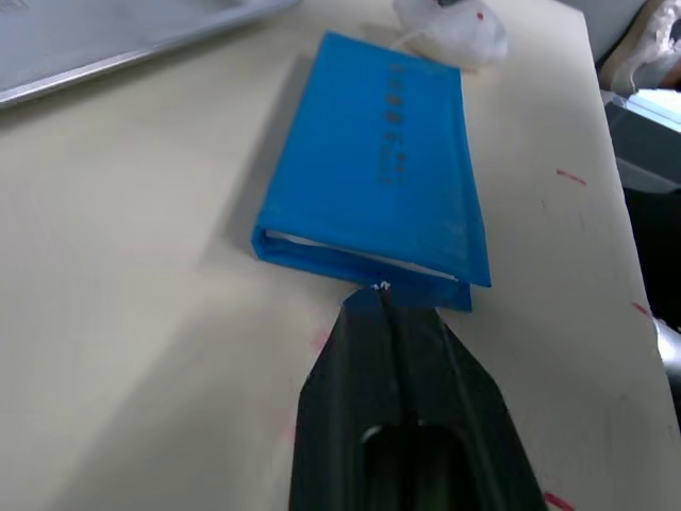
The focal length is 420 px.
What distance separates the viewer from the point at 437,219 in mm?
163

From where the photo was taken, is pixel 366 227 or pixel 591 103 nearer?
pixel 366 227

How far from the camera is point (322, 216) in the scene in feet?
0.490

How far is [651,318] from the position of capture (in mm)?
191

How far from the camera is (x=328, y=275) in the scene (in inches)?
6.12

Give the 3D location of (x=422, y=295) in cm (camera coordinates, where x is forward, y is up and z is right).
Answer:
(16.0, -1.5, 3.1)

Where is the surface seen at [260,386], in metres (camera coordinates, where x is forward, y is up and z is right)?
(0.125, -0.039, -0.024)

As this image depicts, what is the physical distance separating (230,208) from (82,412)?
3.43 inches

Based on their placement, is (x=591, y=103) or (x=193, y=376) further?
(x=591, y=103)

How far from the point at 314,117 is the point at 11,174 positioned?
0.120 meters

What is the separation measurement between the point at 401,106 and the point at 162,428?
0.582ft

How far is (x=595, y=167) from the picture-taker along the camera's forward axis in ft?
0.896

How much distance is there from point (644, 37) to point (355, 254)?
131.1cm

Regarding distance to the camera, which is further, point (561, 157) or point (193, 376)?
point (561, 157)

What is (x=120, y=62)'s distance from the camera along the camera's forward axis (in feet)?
0.628

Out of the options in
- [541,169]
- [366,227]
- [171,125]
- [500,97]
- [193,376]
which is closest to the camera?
[193,376]

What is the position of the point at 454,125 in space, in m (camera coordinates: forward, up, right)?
(0.216, 0.067, 0.058)

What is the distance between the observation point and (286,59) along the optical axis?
0.849 ft

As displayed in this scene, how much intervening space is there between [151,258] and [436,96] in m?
0.170

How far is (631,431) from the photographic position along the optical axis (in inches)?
5.83

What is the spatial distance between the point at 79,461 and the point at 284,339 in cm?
6.2

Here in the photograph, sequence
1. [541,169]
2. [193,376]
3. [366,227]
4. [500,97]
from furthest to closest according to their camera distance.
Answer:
[500,97] > [541,169] > [366,227] > [193,376]

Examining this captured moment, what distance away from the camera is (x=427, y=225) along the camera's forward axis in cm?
15.9
